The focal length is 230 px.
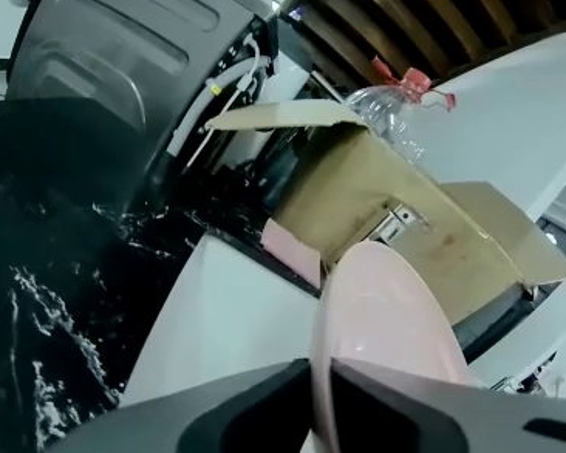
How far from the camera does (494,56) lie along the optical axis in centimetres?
97.7

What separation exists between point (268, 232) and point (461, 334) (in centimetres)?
125.2

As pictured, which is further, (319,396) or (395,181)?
(395,181)

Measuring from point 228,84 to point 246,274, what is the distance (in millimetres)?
378

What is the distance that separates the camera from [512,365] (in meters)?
0.83

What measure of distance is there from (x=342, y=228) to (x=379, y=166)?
0.12 meters

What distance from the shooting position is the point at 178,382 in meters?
0.12

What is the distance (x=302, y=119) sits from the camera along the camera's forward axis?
32.4cm

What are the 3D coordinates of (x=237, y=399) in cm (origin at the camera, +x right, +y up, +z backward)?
(-1.6, -5.7, -6.6)

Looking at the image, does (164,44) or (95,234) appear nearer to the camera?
(95,234)

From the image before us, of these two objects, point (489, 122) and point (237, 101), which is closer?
point (237, 101)

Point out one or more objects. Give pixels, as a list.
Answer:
- plate (385, 337)

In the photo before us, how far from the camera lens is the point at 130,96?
39.8cm

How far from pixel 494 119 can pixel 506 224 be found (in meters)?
0.84

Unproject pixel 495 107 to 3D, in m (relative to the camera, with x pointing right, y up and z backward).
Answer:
(1.228, 0.734, -0.978)

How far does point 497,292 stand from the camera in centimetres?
43.4

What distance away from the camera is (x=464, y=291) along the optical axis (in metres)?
0.44

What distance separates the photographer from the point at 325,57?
1.87m
